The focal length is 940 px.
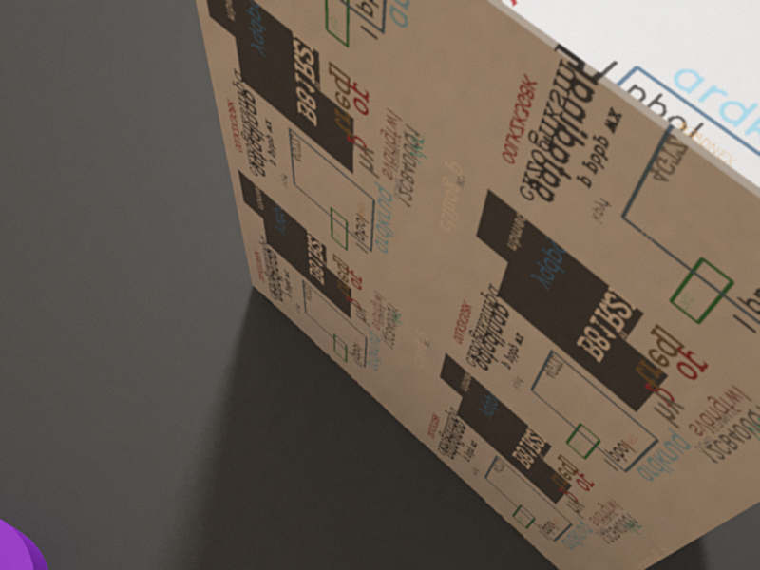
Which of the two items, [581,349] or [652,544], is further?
[652,544]

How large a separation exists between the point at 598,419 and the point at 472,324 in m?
0.04

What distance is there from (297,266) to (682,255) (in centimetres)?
16.7

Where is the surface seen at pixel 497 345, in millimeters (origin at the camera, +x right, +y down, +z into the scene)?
(28, 15, 225)

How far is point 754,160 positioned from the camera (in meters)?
0.13

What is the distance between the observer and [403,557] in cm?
31.2

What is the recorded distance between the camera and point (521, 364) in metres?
0.22

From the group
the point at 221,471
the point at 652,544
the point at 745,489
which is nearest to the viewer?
the point at 745,489

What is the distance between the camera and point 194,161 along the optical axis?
0.38 meters

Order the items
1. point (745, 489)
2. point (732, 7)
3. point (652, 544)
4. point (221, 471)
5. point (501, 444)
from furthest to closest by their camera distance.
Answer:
1. point (221, 471)
2. point (501, 444)
3. point (652, 544)
4. point (745, 489)
5. point (732, 7)

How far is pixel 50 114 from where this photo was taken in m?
0.39

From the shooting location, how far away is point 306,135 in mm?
225

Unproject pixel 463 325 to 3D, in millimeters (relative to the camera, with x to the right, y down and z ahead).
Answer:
(21, 10, 232)

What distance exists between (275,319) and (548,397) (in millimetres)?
149

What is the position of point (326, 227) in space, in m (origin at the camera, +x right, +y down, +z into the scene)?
(-0.015, -0.016, 0.256)

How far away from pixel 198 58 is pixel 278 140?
0.18 m

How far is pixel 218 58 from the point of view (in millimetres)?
232

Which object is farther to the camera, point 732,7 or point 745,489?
point 745,489

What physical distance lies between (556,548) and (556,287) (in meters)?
0.14

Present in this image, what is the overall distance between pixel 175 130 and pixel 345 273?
0.15 meters

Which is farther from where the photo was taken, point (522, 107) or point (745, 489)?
point (745, 489)

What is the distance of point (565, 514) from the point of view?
27.0 centimetres

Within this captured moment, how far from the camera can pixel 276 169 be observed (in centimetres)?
25.4
